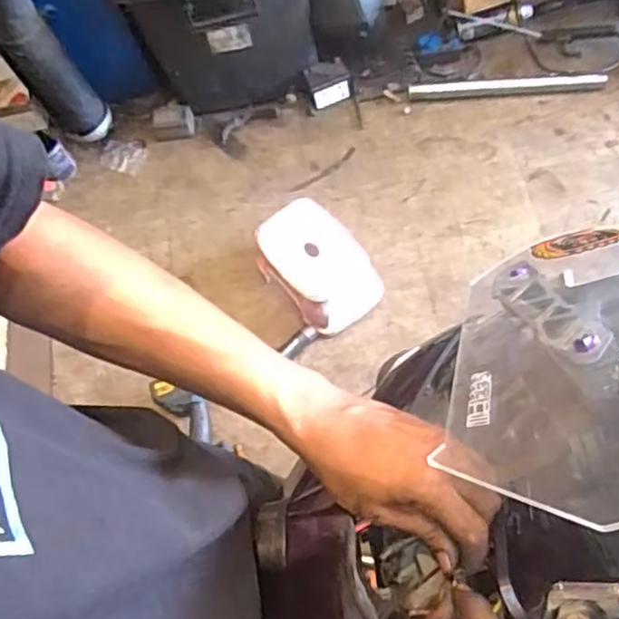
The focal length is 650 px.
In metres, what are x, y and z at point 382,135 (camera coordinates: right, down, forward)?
(0.211, -0.476, 1.838)

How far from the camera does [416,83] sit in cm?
188.8

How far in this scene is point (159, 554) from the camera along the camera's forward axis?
0.285m

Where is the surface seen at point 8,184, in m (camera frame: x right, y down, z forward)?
(-0.135, -0.055, 0.321)

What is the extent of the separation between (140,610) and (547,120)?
1762 mm

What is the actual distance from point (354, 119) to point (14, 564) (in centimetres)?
178.1

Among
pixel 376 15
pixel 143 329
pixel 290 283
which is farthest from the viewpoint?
pixel 376 15

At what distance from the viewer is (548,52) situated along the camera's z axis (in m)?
1.893

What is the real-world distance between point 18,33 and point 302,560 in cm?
167.1

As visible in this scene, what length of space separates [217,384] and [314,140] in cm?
158.3

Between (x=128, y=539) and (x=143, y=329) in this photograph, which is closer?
(x=128, y=539)

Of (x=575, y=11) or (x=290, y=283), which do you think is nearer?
(x=290, y=283)

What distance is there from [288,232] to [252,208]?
0.884 ft

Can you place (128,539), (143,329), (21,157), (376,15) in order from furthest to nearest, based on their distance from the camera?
(376,15), (143,329), (21,157), (128,539)

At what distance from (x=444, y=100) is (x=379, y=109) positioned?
184mm

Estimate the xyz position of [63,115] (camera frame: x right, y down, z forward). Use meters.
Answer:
(-0.666, -0.525, 1.946)

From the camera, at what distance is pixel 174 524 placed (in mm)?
309

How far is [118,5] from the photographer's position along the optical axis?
174.9 cm

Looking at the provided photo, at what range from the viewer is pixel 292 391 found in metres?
0.391

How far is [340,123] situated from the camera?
6.194 ft

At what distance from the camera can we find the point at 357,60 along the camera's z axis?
1886 millimetres

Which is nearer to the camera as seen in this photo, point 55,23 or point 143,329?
point 143,329

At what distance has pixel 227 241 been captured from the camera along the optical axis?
185.8 centimetres
